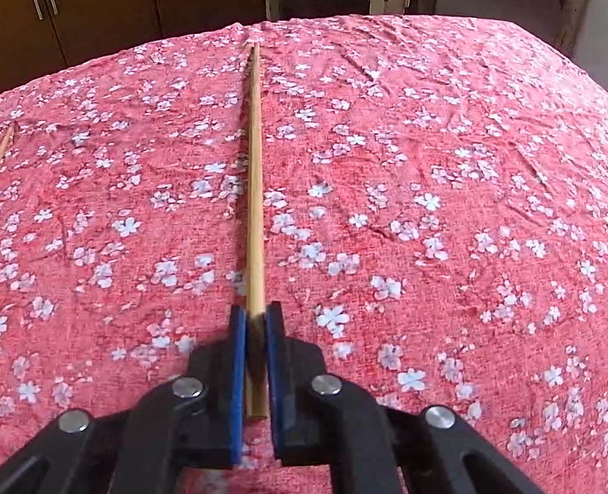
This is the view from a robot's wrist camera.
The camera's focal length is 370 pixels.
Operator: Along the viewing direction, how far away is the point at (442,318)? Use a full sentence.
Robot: Along the camera's viewing axis, the point at (442,318) is 5.3 in out.
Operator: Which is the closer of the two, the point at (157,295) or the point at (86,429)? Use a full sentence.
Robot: Looking at the point at (157,295) and the point at (86,429), the camera sits closer to the point at (86,429).
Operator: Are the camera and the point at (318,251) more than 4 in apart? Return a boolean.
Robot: True
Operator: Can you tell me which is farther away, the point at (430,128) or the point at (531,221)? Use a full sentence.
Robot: Of the point at (430,128) and the point at (531,221), the one farther from the camera is the point at (430,128).
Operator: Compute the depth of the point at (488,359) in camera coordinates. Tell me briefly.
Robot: The scene depth at the point at (488,359) is 4.9 in.
